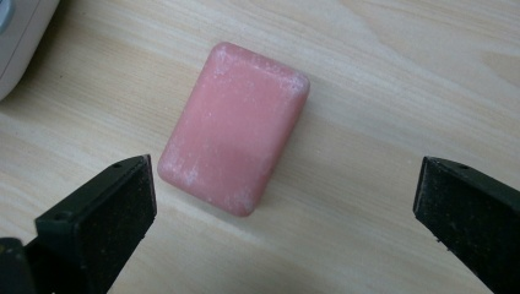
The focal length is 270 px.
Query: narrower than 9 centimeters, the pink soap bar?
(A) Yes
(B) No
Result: A
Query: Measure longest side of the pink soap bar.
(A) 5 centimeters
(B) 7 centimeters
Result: B
